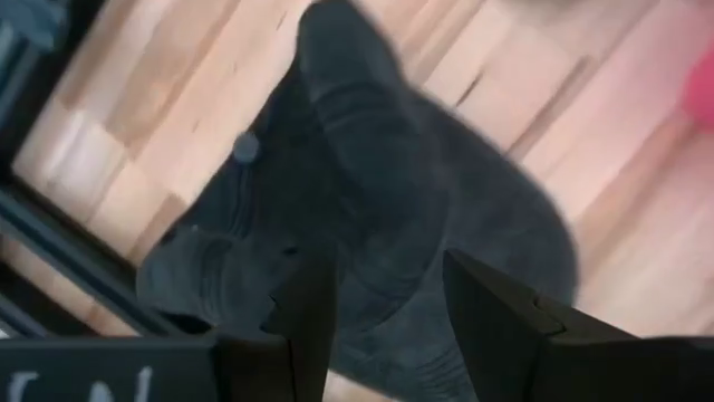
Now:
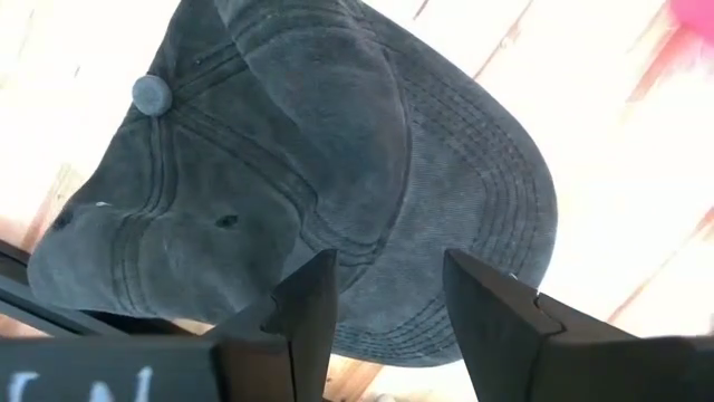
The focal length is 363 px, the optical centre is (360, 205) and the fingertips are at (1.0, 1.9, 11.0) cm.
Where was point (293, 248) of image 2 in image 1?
[344, 279]
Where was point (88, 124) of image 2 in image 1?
[197, 162]
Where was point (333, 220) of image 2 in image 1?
[377, 257]
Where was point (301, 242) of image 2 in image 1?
[351, 274]
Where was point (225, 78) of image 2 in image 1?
[306, 140]
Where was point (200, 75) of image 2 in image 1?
[286, 135]
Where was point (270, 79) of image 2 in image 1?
[341, 145]
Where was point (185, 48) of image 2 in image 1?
[278, 113]
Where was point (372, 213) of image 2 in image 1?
[411, 257]
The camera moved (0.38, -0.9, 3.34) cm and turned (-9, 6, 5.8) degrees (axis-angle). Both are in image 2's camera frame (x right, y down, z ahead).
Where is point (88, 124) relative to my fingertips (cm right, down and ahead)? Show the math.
Same point in image 1: (197, 162)
Lens distortion: small
Without the rotation = (197, 162) rotated by (9, -6, -5.8) degrees = (136, 119)
Parallax in x = 136 - 88 = 48 px
Pixels from centre = 136 - 360 = -224 px
Depth = (focal length * move right - pixels from centre * move ahead) / parallax = (363 * 0.38 - (-224) * 3.34) / 48 = (137.94 - (-748.16)) / 48 = 886.1 / 48 = 18.5 cm
Right of the camera: about -14.1 cm
Down from the camera: about -4.2 cm
From the fingertips = (right, down, depth) - fingertips = (-14.1, -4.2, 18.5) - (1.0, 1.9, 11.0) = (-15.1, -6.1, 7.5) cm
Between the fingers? no
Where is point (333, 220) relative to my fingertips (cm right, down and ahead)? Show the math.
Same point in image 1: (377, 257)
Lens distortion: small
Without the rotation = (377, 257) rotated by (9, -6, -5.8) degrees = (341, 200)
Parallax in y = 200 - 220 = -20 px
Pixels from centre = 200 - 205 = -5 px
Depth = (focal length * move down - pixels from centre * move ahead) / parallax = (363 * (-0.9) - (-5) * 3.34) / (-20) = (-326.7 - (-16.7)) / (-20) = -310 / (-20) = 15.5 cm
Right of the camera = (x - centre x) * depth / focal length = (333 - 360) * 15.5 / 363 = -1.2 cm
Down from the camera = (y - centre y) * depth / focal length = (220 - 205) * 15.5 / 363 = 0.6 cm
From the fingertips = (right, down, depth) - fingertips = (-1.2, 0.6, 15.5) - (1.0, 1.9, 11.0) = (-2.2, -1.3, 4.5) cm
Between the fingers? no
